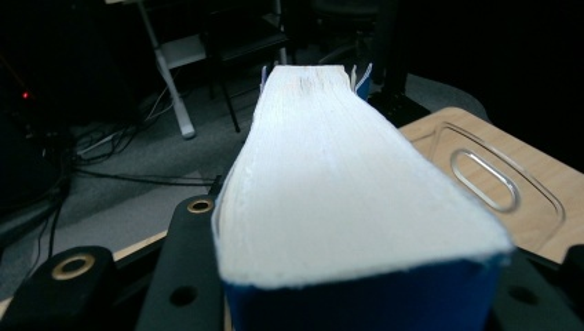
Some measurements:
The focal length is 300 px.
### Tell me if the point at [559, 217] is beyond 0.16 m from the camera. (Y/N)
Y

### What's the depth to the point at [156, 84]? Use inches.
72.4 in

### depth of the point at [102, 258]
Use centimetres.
6.5 cm

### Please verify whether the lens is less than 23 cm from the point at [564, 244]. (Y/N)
N

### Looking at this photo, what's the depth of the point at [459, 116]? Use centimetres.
55.4 cm

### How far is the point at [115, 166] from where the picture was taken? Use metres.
1.493 m

